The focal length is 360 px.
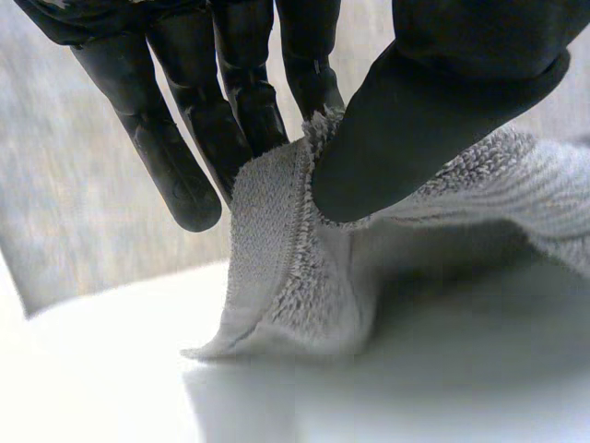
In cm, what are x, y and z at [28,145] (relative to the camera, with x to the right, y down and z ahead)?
(-40.8, -12.1, 54.6)

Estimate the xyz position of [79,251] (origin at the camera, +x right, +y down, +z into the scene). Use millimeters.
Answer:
(-357, 44, 593)

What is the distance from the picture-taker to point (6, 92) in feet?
1.727

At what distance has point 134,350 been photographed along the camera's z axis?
1.292 feet

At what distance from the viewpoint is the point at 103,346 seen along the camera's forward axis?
0.416m

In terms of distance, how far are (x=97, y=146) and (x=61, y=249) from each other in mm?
179

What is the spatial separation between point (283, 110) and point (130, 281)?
39.7cm

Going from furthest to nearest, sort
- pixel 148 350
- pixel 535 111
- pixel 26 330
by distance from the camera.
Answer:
pixel 535 111 → pixel 26 330 → pixel 148 350

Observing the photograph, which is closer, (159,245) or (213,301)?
(213,301)

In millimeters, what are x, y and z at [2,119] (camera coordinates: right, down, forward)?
(-435, -156, 532)

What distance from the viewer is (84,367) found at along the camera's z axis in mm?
378

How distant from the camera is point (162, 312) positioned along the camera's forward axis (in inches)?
18.99

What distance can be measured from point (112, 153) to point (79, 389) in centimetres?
36.8

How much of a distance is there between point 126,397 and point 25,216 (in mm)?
410

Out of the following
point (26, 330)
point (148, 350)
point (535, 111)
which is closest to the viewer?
point (148, 350)

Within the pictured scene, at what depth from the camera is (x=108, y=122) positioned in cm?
56.5

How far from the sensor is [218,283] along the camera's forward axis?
55.1cm

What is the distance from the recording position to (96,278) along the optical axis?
60.8 cm

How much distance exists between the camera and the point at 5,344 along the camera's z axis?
1.586 feet

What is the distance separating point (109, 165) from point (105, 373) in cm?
34.5

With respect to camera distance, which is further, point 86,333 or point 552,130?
point 552,130

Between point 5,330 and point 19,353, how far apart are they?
0.092 meters
